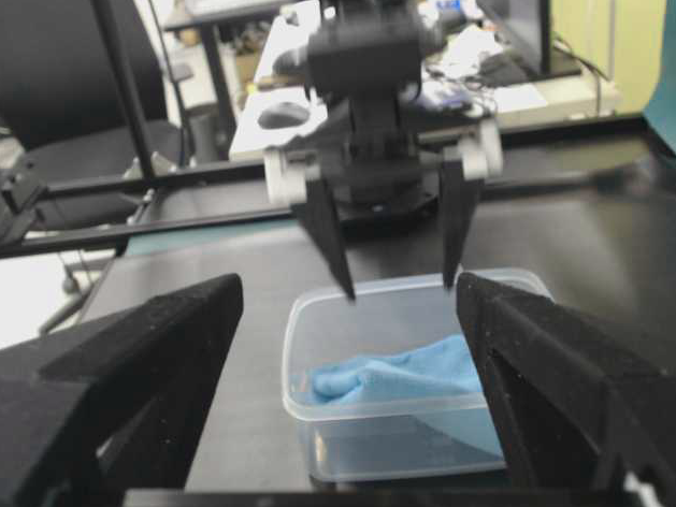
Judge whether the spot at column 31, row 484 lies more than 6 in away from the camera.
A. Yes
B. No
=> B
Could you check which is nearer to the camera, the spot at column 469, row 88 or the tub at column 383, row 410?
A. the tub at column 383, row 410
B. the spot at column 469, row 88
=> A
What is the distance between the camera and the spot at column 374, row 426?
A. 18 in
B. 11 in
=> A
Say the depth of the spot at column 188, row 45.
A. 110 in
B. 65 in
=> A
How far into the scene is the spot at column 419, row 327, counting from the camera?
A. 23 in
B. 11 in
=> A
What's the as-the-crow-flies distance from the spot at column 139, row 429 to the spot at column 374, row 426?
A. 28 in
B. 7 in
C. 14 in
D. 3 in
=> C
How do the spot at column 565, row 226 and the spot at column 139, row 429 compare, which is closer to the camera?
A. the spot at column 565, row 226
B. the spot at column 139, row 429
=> B
